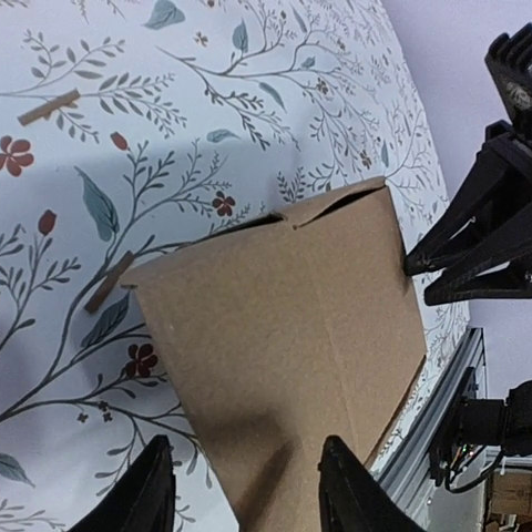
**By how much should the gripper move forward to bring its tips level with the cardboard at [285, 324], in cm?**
2.5cm

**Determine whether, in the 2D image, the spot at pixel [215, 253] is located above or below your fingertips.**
Above

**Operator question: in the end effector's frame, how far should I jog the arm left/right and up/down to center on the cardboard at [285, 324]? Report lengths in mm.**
Right: 10mm, up: 27mm

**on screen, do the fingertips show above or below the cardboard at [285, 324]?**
Below

